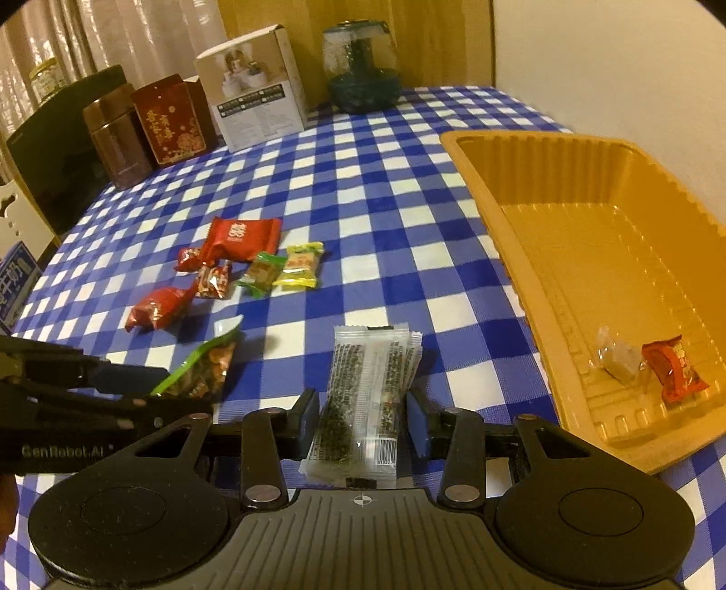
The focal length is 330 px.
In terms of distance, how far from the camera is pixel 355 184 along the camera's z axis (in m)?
0.335

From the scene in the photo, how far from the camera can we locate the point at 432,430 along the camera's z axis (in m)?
0.095

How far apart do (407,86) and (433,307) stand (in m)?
0.553

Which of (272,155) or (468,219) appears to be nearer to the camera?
(468,219)

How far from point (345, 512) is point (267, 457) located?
0.96 inches

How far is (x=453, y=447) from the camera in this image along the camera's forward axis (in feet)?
0.241

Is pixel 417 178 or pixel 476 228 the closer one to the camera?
pixel 476 228

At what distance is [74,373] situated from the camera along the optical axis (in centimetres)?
14.3

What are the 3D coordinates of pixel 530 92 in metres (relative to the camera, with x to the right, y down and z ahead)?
(0.298, -0.383, 0.446)

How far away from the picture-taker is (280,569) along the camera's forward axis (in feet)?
0.127

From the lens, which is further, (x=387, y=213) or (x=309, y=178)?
(x=309, y=178)

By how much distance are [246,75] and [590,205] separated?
479 millimetres

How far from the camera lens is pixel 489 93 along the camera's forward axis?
51.7 cm

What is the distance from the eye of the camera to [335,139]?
432 millimetres

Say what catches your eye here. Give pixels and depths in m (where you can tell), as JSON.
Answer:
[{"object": "clear-wrapped sweet", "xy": [617, 360]}, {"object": "white box", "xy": [255, 112], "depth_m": 0.444}, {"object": "red candy", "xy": [674, 367]}, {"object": "dark glass jar", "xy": [363, 67]}, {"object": "orange tray", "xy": [536, 291], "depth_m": 0.131}]

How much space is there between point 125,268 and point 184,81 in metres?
0.334

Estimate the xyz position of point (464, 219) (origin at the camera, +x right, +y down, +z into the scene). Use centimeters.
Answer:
(8.9, -7.9, 27.1)

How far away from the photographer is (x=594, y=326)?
0.600 feet
